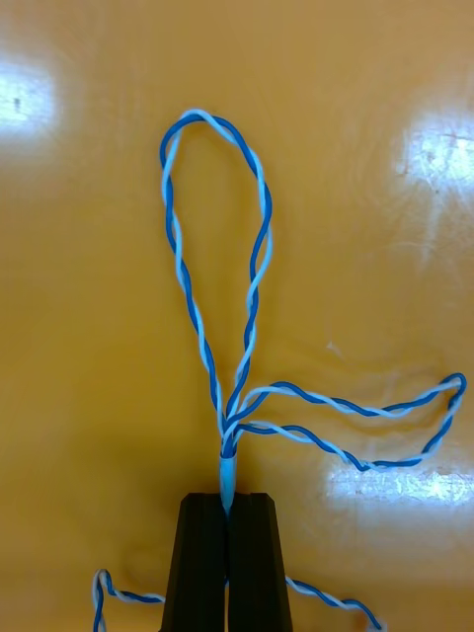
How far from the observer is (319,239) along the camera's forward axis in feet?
0.274

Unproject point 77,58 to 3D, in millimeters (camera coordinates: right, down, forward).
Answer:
(-28, -48, 72)

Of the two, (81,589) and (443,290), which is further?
(81,589)

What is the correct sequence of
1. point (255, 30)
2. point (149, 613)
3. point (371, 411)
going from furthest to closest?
1. point (149, 613)
2. point (371, 411)
3. point (255, 30)

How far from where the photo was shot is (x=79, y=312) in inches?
3.44

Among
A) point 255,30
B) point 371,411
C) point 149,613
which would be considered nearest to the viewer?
point 255,30

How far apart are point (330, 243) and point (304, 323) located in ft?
0.062

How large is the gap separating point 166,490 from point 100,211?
0.238 feet

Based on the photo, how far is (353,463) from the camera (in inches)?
4.04

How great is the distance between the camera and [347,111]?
7.6cm

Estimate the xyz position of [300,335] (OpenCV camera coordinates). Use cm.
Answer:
(1.7, 0.5, 9.1)

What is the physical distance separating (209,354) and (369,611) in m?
0.102

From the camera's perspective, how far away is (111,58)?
0.235 feet

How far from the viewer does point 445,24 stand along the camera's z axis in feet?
0.235

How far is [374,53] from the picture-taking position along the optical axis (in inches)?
2.86

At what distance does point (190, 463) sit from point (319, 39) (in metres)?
0.098

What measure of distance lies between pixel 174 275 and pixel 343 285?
0.123 ft

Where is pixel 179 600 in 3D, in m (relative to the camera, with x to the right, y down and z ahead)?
(-0.009, 0.054, 0.073)

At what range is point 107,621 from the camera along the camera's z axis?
0.390ft

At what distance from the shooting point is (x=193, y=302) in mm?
87

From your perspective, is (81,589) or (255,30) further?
(81,589)

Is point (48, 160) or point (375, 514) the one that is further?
point (375, 514)

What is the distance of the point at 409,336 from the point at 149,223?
0.064 m
